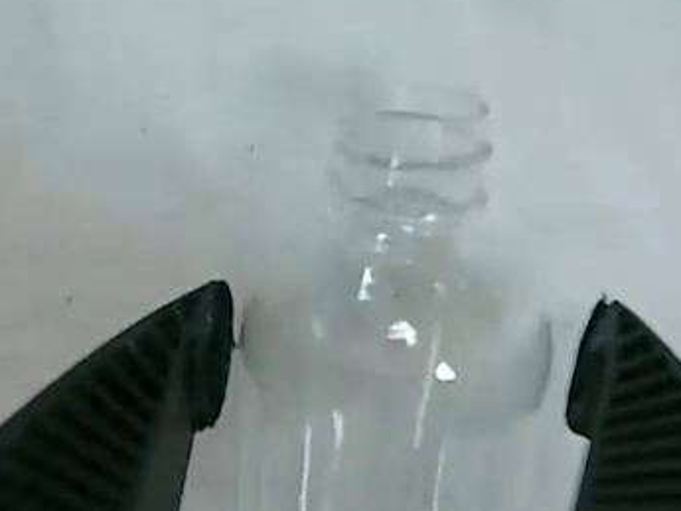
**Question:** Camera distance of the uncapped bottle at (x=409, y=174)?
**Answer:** approx. 14.8 cm

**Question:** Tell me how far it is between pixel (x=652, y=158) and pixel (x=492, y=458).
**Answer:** approx. 5.7 cm

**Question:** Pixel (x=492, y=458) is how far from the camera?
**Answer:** approx. 15.5 cm

